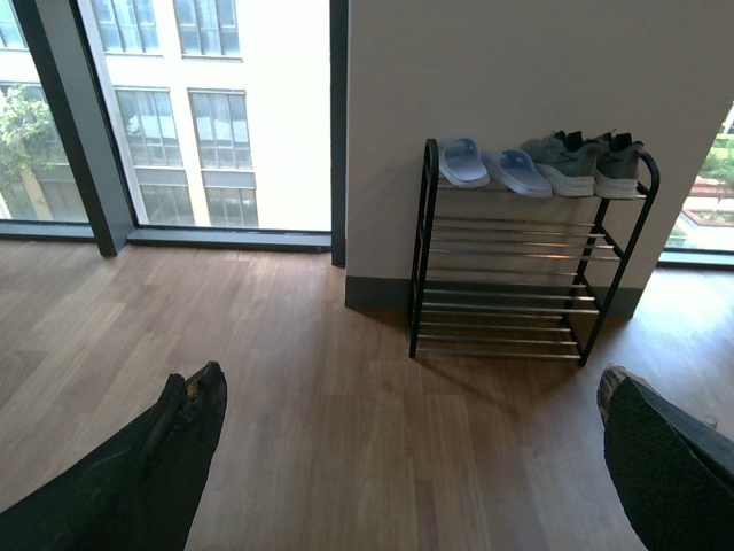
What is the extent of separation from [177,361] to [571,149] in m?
1.044

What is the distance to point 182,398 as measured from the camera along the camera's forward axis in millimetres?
83

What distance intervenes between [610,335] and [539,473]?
1.745 ft

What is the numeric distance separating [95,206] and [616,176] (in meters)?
1.578

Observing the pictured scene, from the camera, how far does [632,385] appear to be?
9.0cm

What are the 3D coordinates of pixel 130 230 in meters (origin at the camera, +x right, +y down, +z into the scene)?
(-0.898, -0.196, 1.729)

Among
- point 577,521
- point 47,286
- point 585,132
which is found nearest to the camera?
point 577,521

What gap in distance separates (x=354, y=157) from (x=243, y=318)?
21.46 inches

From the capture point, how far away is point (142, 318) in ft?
4.233

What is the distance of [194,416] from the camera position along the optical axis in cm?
8.3

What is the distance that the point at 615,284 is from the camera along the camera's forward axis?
3.672 feet

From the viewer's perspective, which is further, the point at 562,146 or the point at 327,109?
the point at 327,109

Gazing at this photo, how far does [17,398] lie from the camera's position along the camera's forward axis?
104.0 centimetres

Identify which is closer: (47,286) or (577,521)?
(577,521)

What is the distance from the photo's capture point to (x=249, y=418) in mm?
994

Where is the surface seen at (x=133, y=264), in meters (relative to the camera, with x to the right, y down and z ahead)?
(-0.788, -0.058, 1.540)

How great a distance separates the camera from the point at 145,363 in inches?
44.86
